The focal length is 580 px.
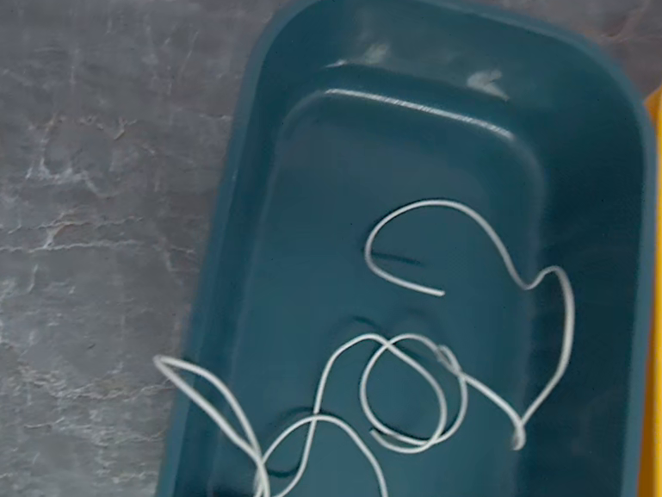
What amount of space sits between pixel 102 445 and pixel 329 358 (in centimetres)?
10.6

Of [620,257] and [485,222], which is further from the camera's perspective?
[485,222]

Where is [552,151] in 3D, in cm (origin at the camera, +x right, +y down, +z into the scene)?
(10.4, -4.3, 28.6)

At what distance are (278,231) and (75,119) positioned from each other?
109mm

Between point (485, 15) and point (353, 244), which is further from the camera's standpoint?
point (353, 244)

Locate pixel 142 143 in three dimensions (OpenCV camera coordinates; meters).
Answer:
(-0.090, -0.047, 0.272)

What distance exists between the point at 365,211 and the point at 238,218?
0.074m

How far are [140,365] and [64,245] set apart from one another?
6.3cm

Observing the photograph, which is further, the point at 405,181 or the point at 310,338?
the point at 405,181

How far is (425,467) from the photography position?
26.3 cm

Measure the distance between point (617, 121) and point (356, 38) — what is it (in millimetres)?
113

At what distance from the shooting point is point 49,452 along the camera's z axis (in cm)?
24.1

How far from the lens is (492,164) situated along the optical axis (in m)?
0.294

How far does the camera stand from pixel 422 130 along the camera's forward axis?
11.44 inches

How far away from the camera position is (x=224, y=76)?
0.937 feet

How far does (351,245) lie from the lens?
275 mm

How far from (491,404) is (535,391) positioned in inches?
0.80

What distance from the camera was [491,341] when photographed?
27.9cm

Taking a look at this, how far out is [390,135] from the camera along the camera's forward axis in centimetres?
28.8

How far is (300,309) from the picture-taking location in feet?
0.871

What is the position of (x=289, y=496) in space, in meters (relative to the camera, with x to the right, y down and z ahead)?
(-0.019, 0.101, 0.250)

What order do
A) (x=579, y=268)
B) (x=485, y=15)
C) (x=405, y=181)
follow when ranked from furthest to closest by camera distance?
(x=405, y=181)
(x=579, y=268)
(x=485, y=15)

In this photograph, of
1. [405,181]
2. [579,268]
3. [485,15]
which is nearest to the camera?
[485,15]
